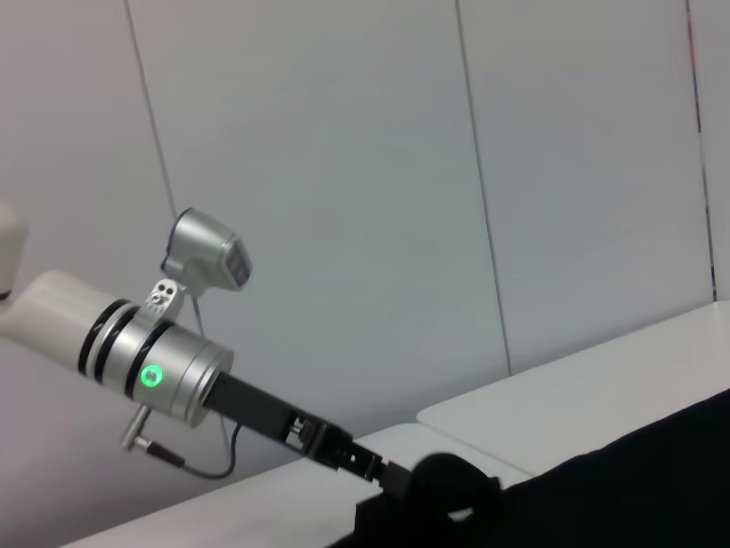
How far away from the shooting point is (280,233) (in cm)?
81.6

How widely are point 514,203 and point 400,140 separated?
0.615 feet

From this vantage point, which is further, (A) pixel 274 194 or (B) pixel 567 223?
(B) pixel 567 223

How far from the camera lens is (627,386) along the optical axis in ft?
2.687

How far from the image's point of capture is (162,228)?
2.515 feet

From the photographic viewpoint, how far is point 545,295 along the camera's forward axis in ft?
3.185

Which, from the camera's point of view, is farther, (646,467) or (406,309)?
(406,309)

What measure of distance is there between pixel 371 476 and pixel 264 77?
1.600ft

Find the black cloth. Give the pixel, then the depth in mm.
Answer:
[639, 481], 596 mm

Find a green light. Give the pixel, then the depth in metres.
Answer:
(151,376), 0.455 metres

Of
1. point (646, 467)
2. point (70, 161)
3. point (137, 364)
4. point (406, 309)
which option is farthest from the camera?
point (406, 309)

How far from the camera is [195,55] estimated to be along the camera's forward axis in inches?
29.80

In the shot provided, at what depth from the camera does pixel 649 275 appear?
1.041 m

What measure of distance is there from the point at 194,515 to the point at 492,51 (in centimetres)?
65.5

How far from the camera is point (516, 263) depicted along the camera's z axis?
946mm

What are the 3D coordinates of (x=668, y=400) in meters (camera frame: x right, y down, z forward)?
(0.324, 0.135, 0.760)

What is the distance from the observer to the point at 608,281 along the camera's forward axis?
101.1 cm

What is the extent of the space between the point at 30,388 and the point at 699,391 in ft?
2.365

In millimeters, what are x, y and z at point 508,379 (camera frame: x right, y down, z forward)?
(181, 137, 919)
